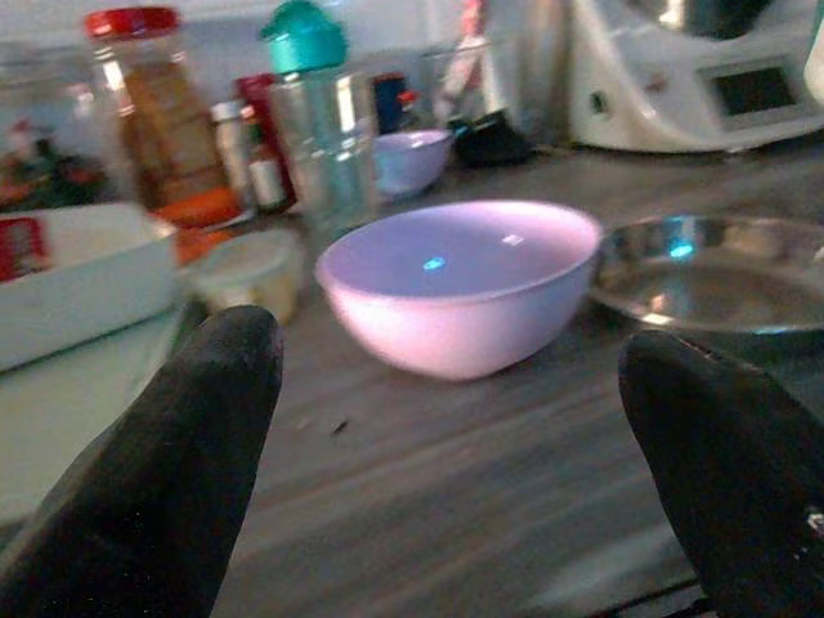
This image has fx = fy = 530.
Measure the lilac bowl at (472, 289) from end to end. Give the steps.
True size ~ 12.4 cm
Opposite edges: (330, 304), (589, 278)
Apparent size = sqrt((589 - 330)**2 + (304 - 278)**2) = 260 px
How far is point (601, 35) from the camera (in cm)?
60.9
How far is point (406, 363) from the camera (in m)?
0.259
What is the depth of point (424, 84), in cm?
76.1
